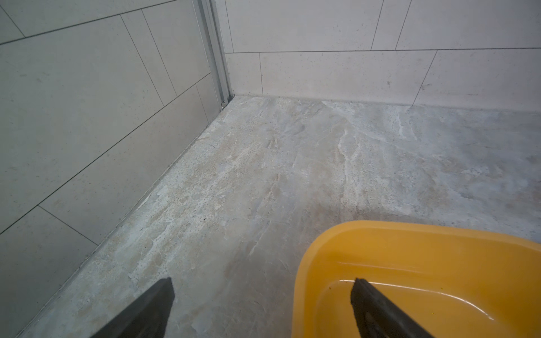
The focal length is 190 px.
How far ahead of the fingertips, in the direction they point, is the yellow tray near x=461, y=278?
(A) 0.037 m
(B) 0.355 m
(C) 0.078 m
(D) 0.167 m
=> A
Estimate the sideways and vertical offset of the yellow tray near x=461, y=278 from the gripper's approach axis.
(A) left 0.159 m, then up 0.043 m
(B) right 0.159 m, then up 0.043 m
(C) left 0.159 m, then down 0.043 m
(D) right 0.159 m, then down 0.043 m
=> D
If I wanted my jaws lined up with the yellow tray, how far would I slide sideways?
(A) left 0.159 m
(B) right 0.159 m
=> B
